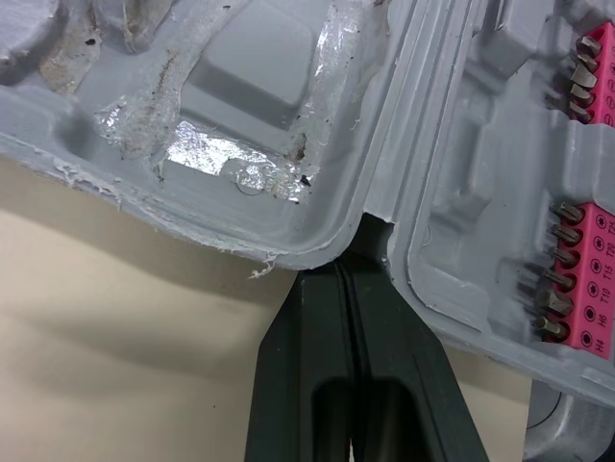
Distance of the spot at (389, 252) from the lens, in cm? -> 8.4 cm
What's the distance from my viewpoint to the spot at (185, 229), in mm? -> 75 mm
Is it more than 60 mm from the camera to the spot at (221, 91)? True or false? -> True
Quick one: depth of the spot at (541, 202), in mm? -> 130 mm
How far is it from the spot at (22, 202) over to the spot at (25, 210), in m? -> 0.002 m
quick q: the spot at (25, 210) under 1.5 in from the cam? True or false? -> False
